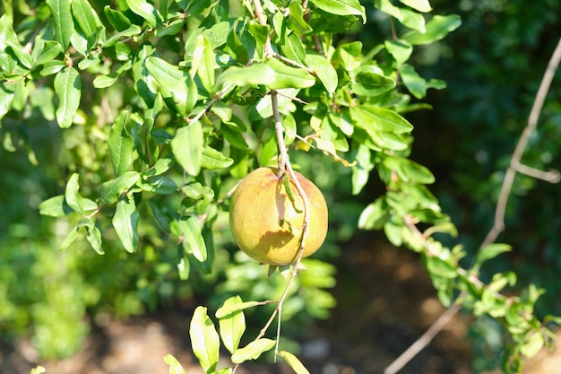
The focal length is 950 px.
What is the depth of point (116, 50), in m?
0.756
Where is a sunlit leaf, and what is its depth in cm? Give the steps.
Location: (67, 95)
Endpoints: (65, 126), (69, 66)
Size in pixels = √((69 − 65)² + (126 − 66)²) = 60 px
True size ≈ 4.7 cm
Distance = focal length × true size ÷ size in pixels = 950 × 4.7 ÷ 60 = 74.4 cm
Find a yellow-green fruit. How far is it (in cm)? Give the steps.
Location: (276, 217)
Endpoints: (232, 197), (324, 239)
Size in pixels = √((324 − 232)² + (239 − 197)²) = 101 px
True size ≈ 7.2 cm
Distance = focal length × true size ÷ size in pixels = 950 × 7.2 ÷ 101 = 67.7 cm
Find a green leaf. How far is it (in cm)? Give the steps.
Location: (267, 75)
Endpoints: (220, 75), (313, 76)
Size in pixels = √((313 − 220)² + (76 − 75)²) = 93 px
True size ≈ 6.0 cm
Distance = focal length × true size ÷ size in pixels = 950 × 6.0 ÷ 93 = 61.3 cm
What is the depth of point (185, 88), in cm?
62.6
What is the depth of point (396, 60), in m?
0.849
